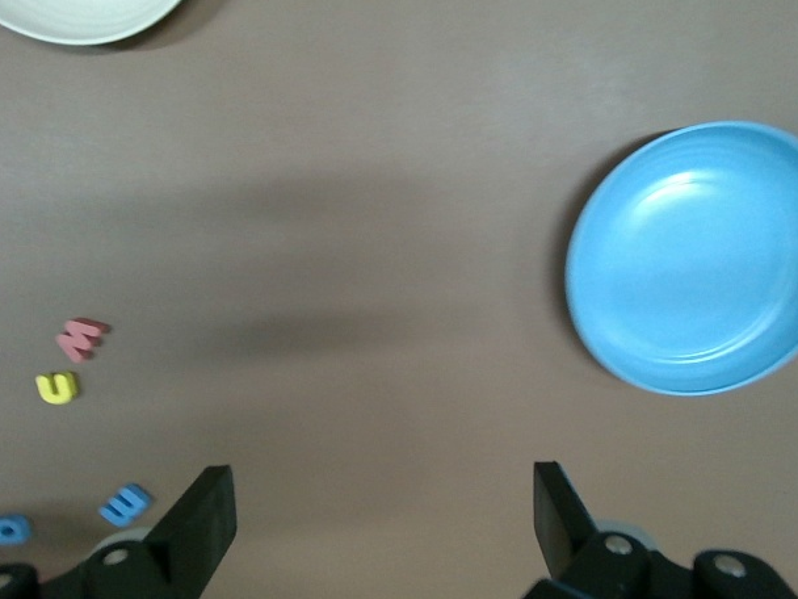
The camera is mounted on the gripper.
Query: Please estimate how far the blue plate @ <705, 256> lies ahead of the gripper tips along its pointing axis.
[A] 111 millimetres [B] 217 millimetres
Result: [B]
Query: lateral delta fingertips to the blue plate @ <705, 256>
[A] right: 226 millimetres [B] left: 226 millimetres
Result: [A]
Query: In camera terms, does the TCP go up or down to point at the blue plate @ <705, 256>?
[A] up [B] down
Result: [A]
